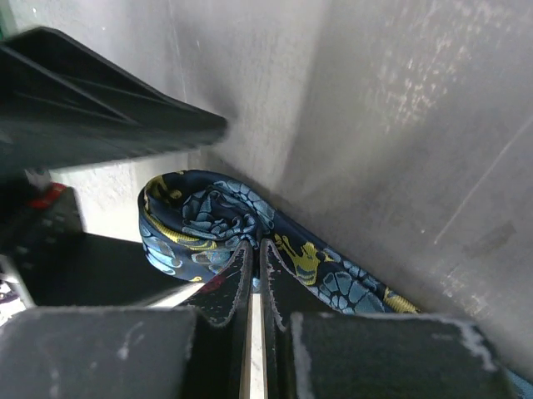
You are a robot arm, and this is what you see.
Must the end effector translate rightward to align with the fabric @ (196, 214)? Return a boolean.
False

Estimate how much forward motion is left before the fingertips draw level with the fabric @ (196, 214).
The remaining forward travel before the fingers are even with the fabric @ (196, 214) is 12 millimetres.

